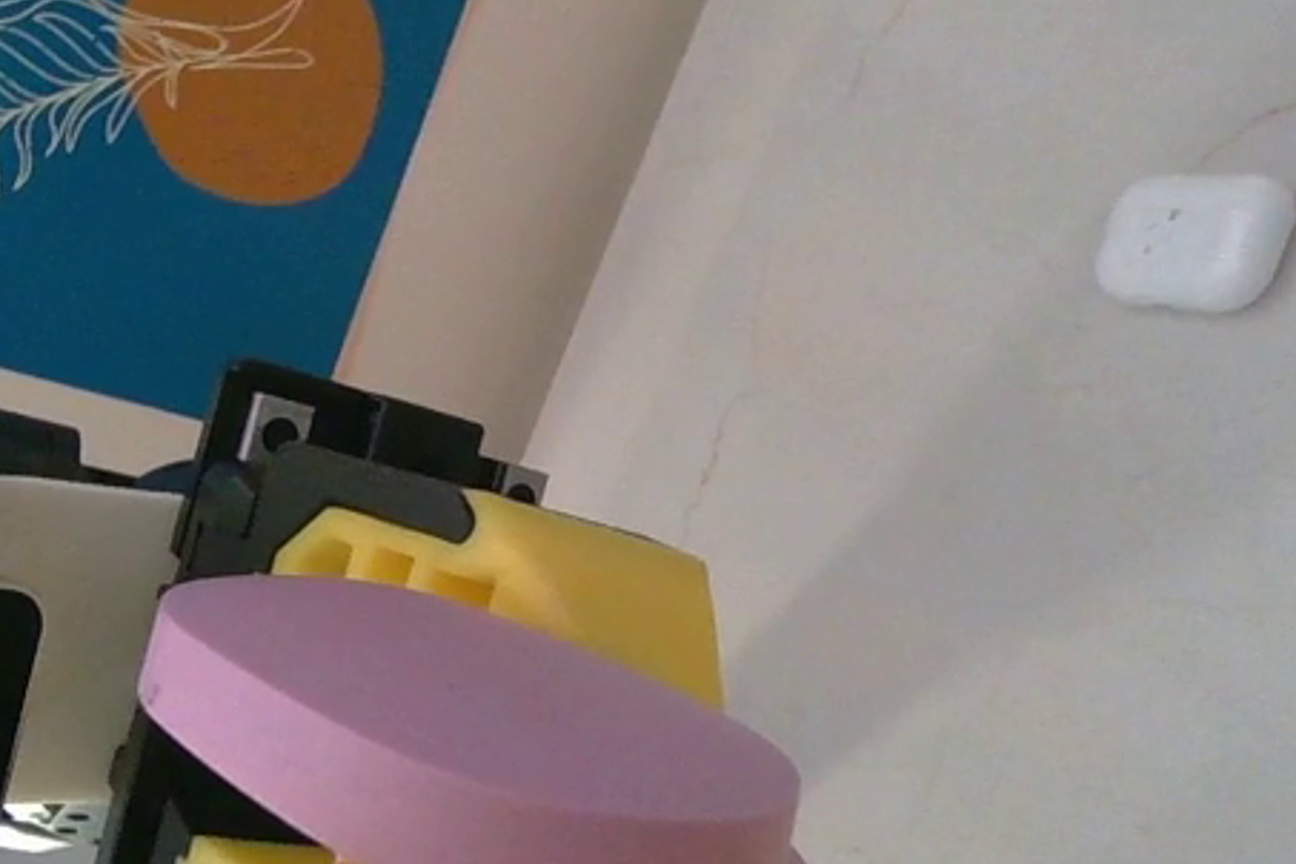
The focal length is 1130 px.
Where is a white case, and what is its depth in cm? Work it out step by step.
Pixel: (1191, 241)
Edges: (1197, 175), (1197, 313)
Apparent span = 313 - 175 = 138 px
Physical span ≈ 4.6 cm
Distance from the camera = focal length * physical span / apparent span = 1130 * 4.6 / 138 = 37.7 cm
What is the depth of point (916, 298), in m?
0.49
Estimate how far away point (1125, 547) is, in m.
0.38
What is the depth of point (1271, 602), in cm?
33.5
